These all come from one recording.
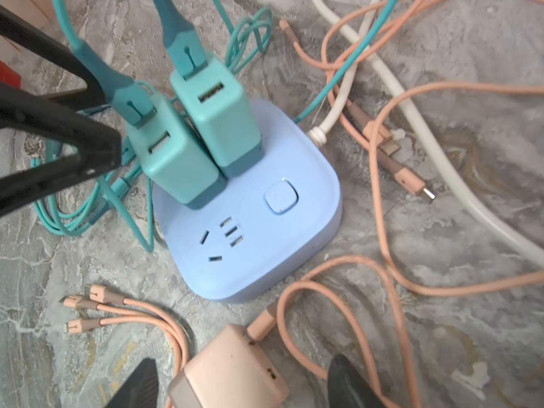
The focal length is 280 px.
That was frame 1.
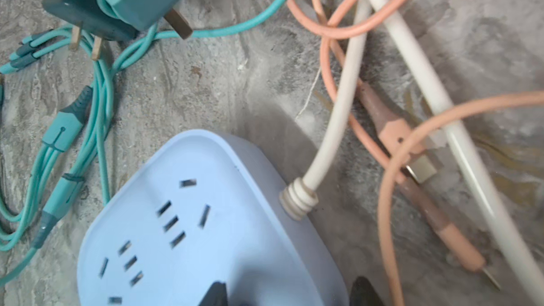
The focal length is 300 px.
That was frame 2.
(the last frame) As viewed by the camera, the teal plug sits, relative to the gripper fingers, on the left.
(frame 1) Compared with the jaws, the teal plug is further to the left in the image.
